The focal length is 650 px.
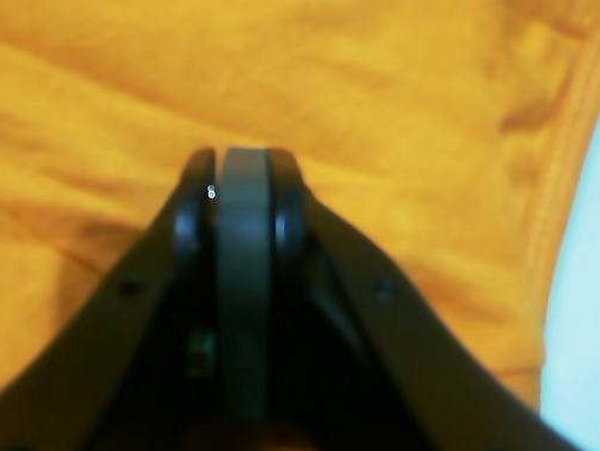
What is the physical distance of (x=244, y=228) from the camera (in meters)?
0.091

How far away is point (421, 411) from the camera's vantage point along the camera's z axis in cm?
6.5

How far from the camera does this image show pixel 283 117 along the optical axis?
0.151 m

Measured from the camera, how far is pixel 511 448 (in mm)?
62

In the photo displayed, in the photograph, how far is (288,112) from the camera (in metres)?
0.151

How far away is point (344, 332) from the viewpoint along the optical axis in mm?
81

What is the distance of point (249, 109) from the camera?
0.150m

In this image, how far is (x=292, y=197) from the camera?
95 millimetres
